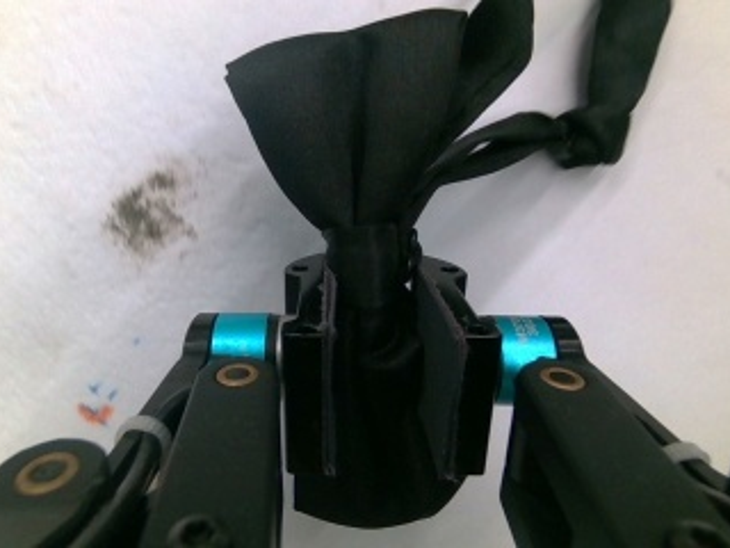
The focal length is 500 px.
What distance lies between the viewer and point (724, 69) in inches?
5.54

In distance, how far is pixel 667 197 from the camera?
0.14 metres

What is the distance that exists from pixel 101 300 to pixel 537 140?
116 mm

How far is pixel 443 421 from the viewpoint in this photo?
0.08 m

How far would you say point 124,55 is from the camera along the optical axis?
12.9 centimetres

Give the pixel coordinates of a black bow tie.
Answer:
[377, 149]

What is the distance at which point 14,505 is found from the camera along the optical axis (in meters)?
0.05

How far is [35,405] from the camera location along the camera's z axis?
124mm

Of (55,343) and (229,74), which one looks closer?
(229,74)

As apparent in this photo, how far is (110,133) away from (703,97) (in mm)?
160

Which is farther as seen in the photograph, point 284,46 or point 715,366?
point 715,366

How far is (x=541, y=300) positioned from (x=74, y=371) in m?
0.12

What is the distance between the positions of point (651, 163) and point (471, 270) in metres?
0.06

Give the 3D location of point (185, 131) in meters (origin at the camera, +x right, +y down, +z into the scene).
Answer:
(-0.048, -0.038, 0.130)

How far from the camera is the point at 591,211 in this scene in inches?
5.37

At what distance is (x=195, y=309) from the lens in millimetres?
128

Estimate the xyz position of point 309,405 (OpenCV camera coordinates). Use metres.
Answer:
(-0.009, 0.020, 0.076)
